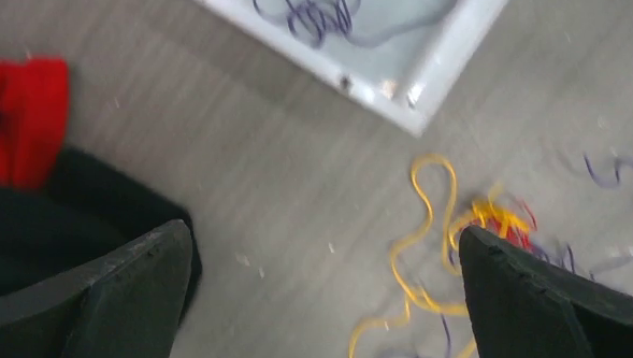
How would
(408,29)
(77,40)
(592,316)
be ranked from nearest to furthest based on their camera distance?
(592,316) → (408,29) → (77,40)

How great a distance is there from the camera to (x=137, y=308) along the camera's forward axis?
108 millimetres

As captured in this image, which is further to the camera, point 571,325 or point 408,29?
point 408,29

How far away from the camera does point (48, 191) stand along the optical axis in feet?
1.126

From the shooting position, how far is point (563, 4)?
301 mm

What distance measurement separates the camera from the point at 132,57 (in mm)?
330

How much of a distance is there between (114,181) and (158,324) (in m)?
0.248

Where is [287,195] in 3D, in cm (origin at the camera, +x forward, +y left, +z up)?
(33.9, 2.1, -1.2)

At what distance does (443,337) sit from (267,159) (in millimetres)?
188

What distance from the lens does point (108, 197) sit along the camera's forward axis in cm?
34.0

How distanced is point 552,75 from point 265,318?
0.890ft

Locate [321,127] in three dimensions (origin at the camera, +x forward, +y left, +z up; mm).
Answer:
(328, -4, 36)

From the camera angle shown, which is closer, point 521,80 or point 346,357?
point 521,80

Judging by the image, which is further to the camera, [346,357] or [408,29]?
[346,357]

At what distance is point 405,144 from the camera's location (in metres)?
0.326

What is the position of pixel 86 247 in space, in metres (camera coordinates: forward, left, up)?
(0.229, 0.112, -0.033)

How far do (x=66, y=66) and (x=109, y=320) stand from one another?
288mm

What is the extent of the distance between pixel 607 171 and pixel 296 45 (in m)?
0.236

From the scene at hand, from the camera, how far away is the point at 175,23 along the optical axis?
324 mm

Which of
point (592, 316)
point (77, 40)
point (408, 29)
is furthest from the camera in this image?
point (77, 40)

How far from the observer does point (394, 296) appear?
0.346 meters

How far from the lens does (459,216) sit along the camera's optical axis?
13.05 inches

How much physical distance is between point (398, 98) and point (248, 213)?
0.450 ft
